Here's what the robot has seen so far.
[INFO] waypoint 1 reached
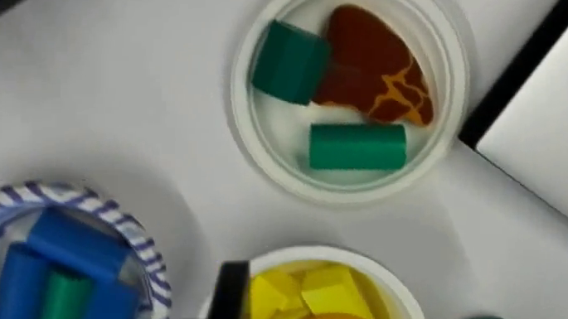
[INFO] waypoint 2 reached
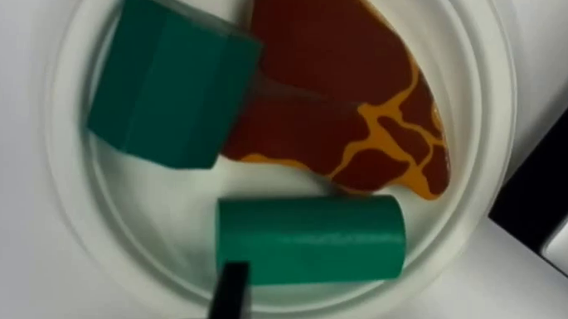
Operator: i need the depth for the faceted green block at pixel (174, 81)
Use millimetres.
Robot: 167
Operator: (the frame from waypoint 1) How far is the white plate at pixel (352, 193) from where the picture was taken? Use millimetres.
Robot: 416
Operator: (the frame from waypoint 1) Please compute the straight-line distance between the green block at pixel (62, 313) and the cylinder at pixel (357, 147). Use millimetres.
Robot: 224
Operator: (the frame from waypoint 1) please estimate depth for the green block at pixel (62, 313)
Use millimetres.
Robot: 405
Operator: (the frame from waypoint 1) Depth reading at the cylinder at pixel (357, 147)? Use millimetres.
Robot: 393
